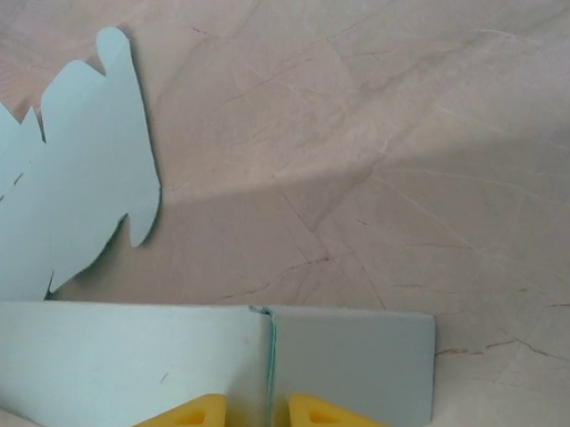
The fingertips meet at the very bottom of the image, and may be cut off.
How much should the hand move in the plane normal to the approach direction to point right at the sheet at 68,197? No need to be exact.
Left: 16 centimetres; down: 5 centimetres
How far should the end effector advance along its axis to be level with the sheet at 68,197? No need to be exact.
29 centimetres
